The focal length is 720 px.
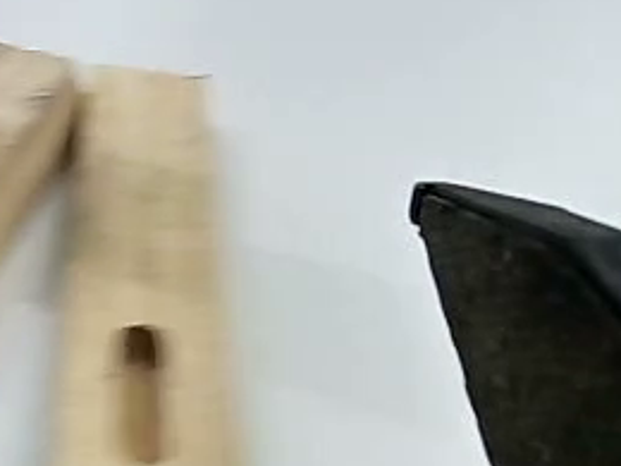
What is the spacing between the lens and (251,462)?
158mm

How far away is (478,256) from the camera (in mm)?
90

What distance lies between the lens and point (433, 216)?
101 millimetres

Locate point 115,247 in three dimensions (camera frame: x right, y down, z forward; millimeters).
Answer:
(-46, 4, 167)

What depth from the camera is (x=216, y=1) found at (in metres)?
0.275

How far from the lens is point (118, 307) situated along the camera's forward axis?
157mm

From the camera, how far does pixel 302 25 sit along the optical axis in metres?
0.270

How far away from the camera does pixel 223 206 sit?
205 millimetres

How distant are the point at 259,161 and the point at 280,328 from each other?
0.193 ft

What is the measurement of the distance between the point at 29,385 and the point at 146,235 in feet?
0.144

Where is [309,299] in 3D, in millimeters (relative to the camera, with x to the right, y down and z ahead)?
(-1, 17, 188)

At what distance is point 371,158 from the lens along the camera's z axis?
22.6 centimetres

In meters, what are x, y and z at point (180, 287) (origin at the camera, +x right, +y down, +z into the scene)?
(-0.029, 0.013, 0.163)

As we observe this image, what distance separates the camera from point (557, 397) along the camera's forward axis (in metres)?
0.077
